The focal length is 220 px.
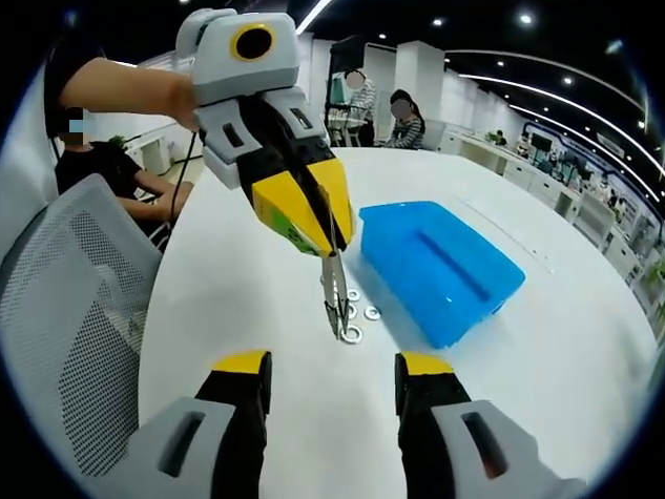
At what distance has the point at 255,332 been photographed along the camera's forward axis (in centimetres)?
17.3

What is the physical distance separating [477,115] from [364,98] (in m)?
4.309

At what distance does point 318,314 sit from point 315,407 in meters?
0.085

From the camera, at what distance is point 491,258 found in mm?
204

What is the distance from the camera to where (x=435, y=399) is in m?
0.060

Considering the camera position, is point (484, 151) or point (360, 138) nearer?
point (360, 138)

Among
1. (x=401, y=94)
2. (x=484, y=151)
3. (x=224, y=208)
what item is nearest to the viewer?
(x=224, y=208)

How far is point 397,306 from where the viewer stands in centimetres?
20.4

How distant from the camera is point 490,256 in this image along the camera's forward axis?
0.206 m

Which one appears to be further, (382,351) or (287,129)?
(382,351)

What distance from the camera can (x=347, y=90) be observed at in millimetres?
1549

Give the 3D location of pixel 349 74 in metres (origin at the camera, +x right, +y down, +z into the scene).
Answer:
(0.139, -1.528, 1.482)

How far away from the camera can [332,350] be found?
165 mm

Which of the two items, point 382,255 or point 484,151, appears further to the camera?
point 484,151

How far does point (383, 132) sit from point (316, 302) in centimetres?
423.9

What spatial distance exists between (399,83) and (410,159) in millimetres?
4033

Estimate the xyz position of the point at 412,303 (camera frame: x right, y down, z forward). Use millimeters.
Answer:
(73, 49, 190)

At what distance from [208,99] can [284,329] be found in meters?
0.188

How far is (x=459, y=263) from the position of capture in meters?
0.248

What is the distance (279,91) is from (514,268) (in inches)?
10.68

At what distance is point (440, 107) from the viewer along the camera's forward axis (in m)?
3.406

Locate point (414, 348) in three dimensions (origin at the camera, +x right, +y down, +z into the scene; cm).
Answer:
(7.0, 8.4, 16.7)

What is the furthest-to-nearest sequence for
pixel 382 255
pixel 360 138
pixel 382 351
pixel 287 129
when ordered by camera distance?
pixel 360 138, pixel 382 255, pixel 382 351, pixel 287 129
